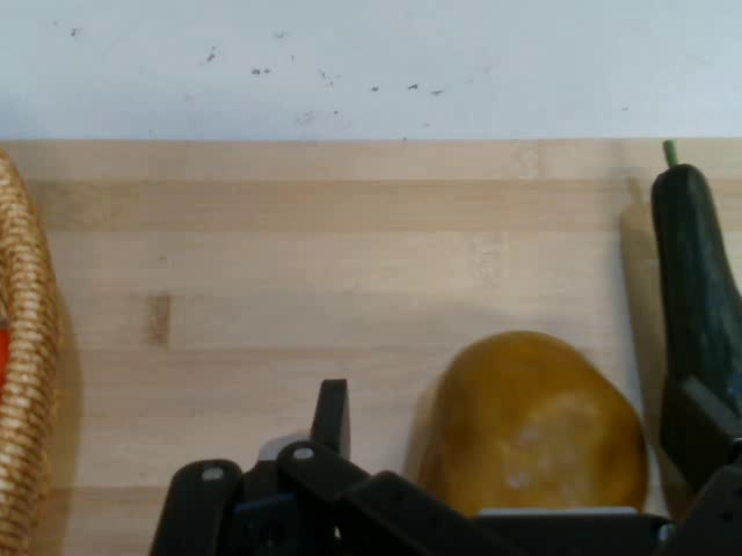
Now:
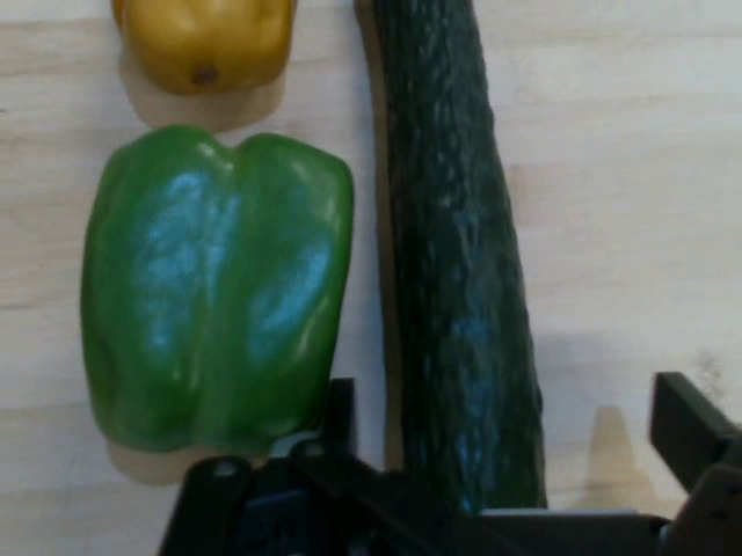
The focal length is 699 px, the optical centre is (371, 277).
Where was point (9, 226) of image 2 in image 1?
out of view
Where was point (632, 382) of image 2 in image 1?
out of view
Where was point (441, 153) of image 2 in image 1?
out of view
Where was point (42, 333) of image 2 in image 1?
out of view
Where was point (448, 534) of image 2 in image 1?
on the gripper
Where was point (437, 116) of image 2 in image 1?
out of view
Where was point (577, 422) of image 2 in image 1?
out of view
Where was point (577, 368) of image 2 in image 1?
out of view
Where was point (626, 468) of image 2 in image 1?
out of view
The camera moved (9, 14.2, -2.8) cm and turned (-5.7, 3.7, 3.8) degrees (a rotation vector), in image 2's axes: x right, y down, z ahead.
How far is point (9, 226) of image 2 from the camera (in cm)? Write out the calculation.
In image 1: out of view, so can't triangulate
Estimated depth ≈ 23.2 cm
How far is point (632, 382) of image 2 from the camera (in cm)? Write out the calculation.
In image 1: out of view, so can't triangulate
Estimated depth ≈ 22.2 cm
